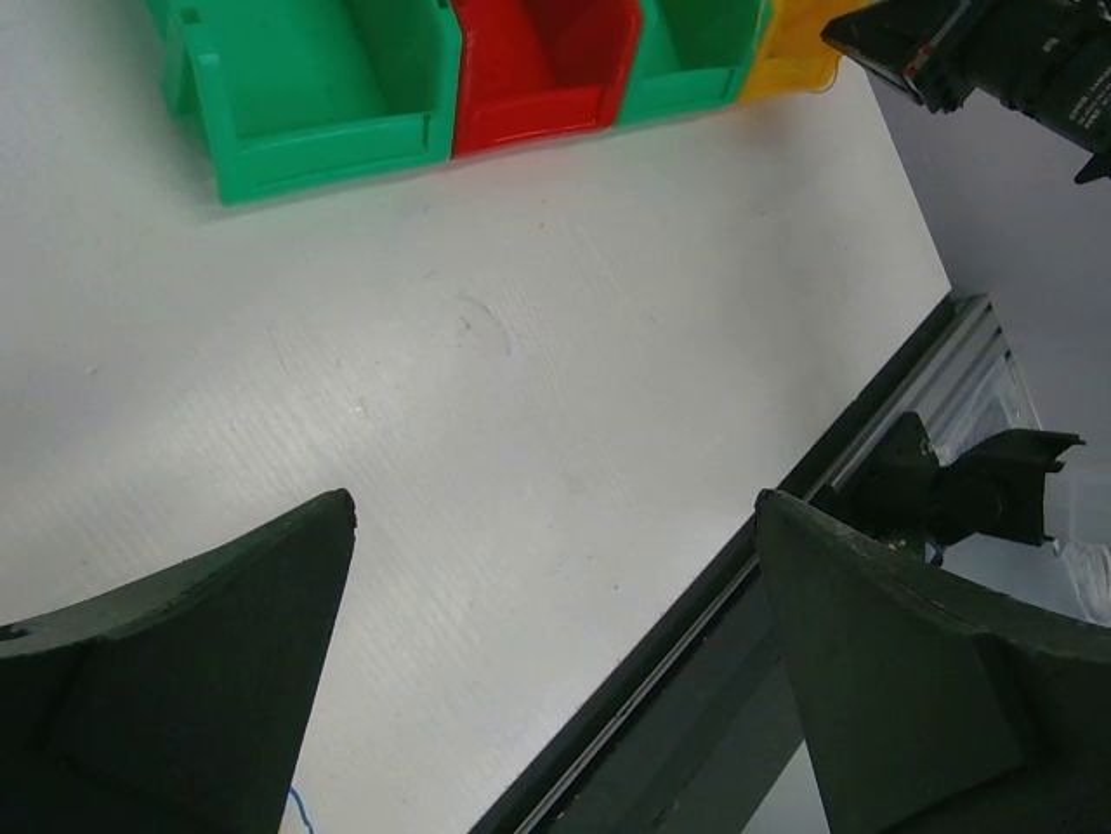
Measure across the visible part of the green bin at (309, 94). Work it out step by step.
Real size ~ 12.9 cm
Edges: (167, 101), (453, 101)
Size in the image = 453 - 167 = 286 px
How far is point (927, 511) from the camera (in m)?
0.514
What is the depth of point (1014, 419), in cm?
74.3
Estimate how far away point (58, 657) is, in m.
0.063
